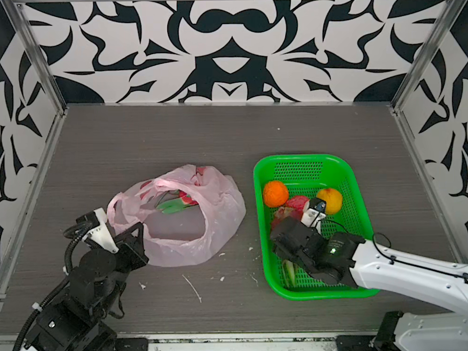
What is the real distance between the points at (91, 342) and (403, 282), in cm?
53.7
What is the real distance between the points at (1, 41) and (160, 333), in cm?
87.8
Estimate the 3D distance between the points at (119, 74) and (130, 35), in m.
0.157
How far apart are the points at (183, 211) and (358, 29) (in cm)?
74.7
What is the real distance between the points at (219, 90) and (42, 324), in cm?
88.0
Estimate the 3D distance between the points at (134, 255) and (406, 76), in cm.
104.7
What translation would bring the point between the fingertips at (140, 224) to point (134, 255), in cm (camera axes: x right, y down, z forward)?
0.9, 3.5, -10.1
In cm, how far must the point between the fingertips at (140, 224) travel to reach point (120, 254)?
11.0
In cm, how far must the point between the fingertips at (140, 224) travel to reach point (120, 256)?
11.5
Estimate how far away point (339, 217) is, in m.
0.957
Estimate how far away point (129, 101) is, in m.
1.271
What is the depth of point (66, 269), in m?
0.556
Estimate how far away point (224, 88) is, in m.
1.249
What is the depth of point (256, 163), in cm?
96.6
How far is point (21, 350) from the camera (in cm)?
53.2
